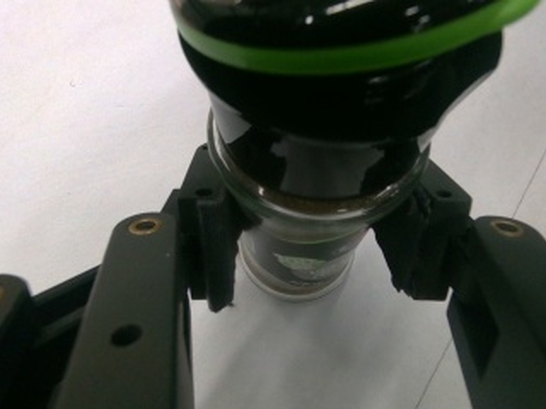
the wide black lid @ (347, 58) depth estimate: 4 cm
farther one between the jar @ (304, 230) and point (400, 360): point (400, 360)
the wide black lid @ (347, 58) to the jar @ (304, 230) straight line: 4 cm
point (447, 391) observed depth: 12 cm
